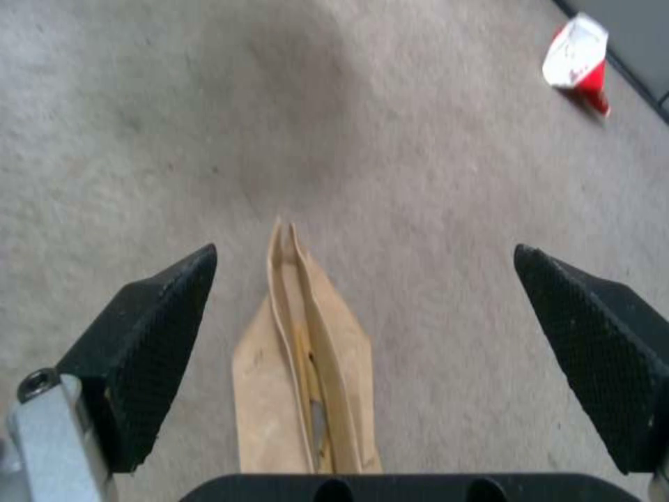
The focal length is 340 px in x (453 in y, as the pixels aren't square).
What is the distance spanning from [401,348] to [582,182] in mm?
402

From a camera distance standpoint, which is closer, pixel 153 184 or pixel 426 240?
pixel 153 184

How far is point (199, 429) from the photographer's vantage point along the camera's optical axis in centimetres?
23.3

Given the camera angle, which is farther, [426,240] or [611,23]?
[611,23]

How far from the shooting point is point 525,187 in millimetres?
462

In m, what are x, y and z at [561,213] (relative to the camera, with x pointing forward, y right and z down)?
(0.464, 0.313, -0.039)

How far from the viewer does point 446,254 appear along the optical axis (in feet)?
1.211

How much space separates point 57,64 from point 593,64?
2.398ft

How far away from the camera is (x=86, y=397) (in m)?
0.068

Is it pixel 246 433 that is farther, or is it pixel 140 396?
pixel 246 433

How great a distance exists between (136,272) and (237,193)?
0.098 metres

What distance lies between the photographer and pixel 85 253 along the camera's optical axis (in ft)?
0.836

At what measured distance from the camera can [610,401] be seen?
3.16 inches

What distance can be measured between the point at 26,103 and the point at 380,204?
0.327m

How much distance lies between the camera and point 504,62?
585 mm

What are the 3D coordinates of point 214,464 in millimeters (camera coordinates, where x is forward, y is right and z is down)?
(227, -80, 107)

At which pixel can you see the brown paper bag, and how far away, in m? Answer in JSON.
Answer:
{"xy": [306, 376], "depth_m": 0.254}

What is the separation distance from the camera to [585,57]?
1.812ft
